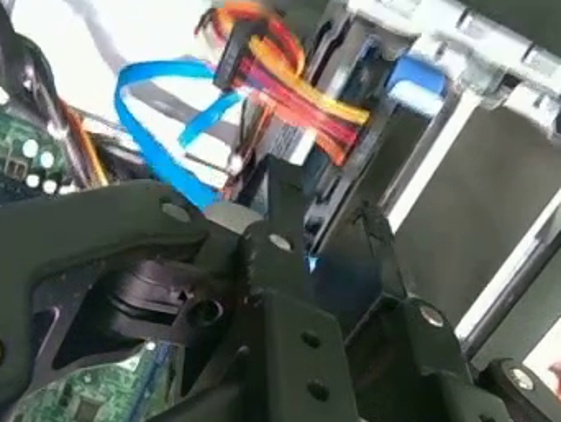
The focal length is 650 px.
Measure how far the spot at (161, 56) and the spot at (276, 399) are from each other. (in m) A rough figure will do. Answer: Around 0.30 m.
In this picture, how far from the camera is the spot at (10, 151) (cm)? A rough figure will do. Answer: The spot at (10, 151) sits about 35 cm away.
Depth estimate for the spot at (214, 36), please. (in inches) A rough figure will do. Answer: The spot at (214, 36) sits about 8 in away.
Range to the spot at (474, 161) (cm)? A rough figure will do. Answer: Approximately 31 cm.
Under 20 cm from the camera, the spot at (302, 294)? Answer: Yes
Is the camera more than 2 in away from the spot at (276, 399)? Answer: Yes
